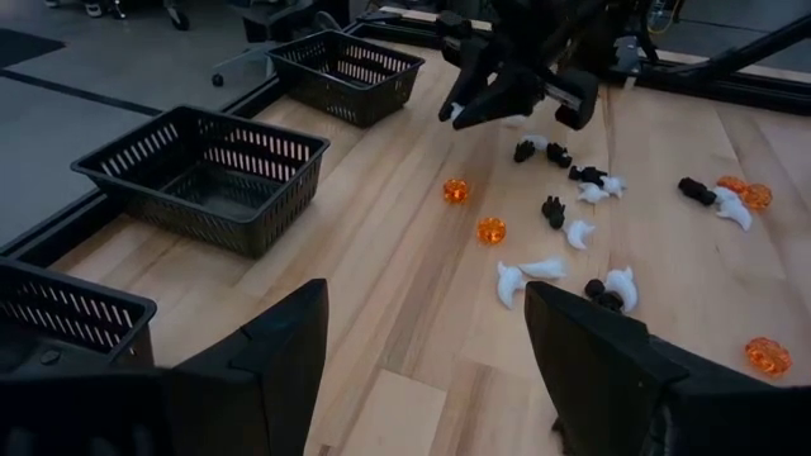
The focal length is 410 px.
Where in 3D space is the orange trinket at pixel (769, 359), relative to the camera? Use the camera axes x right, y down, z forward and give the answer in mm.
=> (231, 81, 259)
